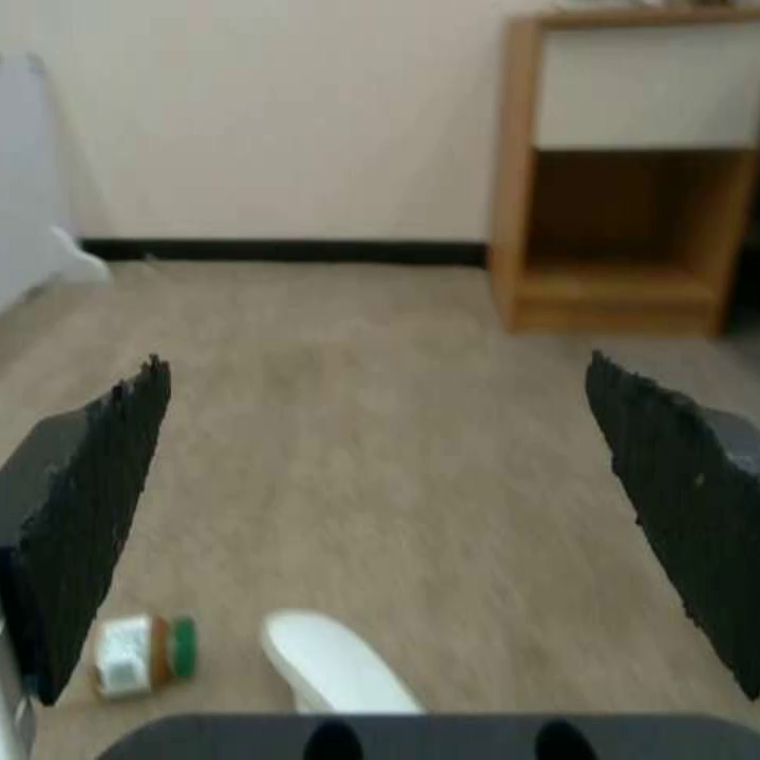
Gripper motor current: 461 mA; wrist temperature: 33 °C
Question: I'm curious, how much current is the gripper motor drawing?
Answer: The gripper motor is drawing 461 mA.

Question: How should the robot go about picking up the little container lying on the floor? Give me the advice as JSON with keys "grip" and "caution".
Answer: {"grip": "close the jaws gently around the middle of its body", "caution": "it is on its side and may roll if nudged"}

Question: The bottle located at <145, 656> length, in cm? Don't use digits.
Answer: nine centimetres

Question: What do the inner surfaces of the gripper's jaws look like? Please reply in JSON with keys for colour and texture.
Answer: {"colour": "black", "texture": "rough, with ragged edges"}

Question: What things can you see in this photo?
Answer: I can see a small bottle lying on its side, a white rounded object, a wooden cabinet, a white panel-like object at the left, and the gripper's dark jaws on a beige floor.

